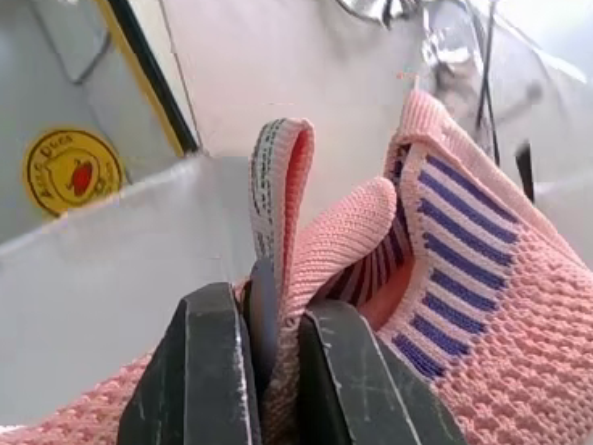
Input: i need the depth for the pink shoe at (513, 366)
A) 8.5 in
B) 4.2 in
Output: B) 4.2 in
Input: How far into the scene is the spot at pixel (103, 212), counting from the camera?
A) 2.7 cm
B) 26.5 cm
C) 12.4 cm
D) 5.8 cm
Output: B) 26.5 cm
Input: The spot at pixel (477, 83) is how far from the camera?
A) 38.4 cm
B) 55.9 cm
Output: B) 55.9 cm
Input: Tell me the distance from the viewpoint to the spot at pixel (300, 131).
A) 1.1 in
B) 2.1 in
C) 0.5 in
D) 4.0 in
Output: D) 4.0 in
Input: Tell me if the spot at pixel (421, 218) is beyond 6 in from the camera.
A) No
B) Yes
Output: A) No
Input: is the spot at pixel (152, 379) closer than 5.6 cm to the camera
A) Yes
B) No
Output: B) No
